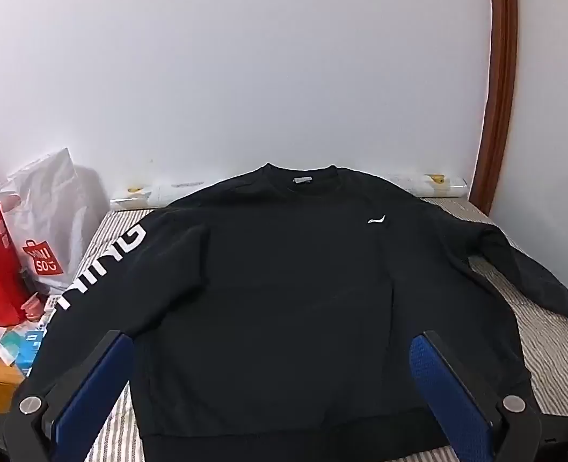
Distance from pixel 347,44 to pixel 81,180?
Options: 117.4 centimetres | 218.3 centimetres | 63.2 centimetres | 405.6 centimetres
63.2 centimetres
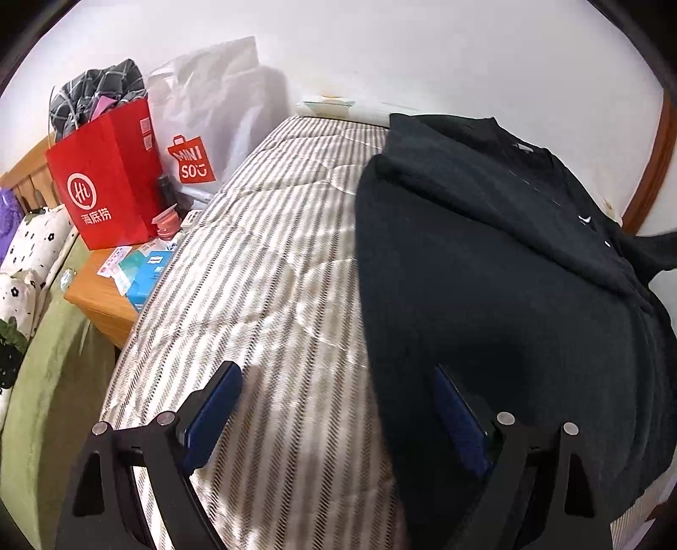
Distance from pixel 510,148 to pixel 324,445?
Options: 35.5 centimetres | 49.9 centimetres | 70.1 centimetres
49.9 centimetres
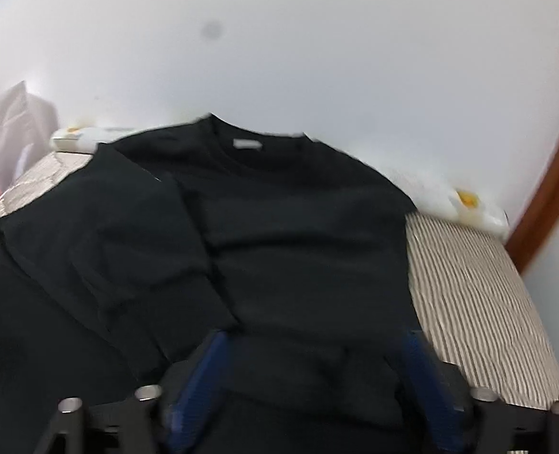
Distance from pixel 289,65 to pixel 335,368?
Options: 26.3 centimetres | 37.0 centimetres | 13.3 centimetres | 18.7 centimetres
37.0 centimetres
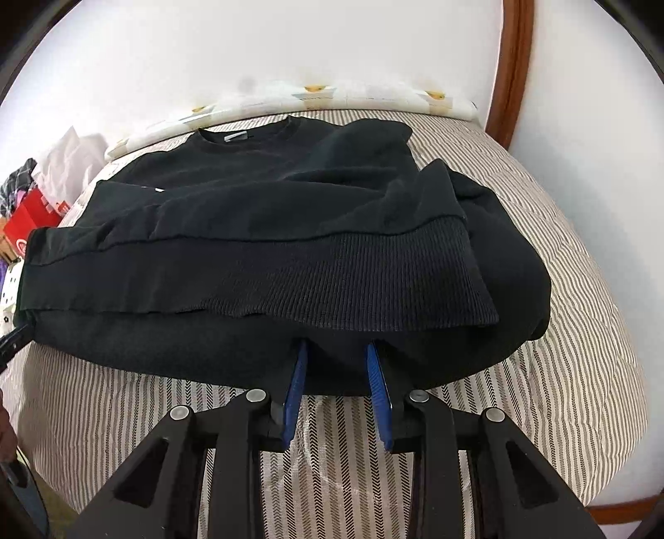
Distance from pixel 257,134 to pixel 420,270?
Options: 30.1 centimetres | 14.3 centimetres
30.1 centimetres
